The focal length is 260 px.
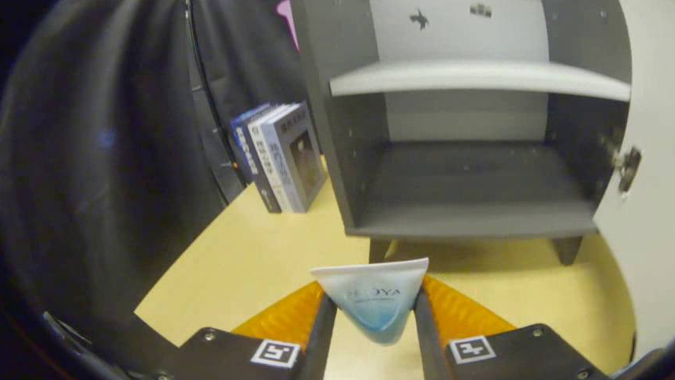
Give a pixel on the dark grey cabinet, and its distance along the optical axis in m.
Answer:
(338, 43), 0.275 m

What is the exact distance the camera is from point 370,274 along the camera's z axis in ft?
0.377

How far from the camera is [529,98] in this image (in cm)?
38.8

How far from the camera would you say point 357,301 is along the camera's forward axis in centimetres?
11.8

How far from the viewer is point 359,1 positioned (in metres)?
0.329

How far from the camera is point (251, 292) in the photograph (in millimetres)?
425

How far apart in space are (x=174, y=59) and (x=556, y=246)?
1211 mm

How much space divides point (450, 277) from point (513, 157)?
0.909 ft

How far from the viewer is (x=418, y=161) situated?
457 mm

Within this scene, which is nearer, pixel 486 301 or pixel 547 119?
pixel 486 301

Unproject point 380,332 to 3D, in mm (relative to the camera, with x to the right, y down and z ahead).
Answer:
(20, 91, 121)

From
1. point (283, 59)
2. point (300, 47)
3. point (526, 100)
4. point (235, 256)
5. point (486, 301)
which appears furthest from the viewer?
point (283, 59)

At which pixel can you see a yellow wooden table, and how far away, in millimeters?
(243, 265), 494 millimeters

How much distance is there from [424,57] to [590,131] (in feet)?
1.130

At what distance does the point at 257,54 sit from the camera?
0.708 meters

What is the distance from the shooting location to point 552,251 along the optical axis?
327mm

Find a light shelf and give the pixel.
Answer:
(479,77)

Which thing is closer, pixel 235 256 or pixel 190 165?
pixel 235 256

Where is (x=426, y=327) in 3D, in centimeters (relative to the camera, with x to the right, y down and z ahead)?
(3.6, 6.9, 9.2)

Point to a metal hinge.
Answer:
(625, 165)

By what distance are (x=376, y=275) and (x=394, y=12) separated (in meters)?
0.526
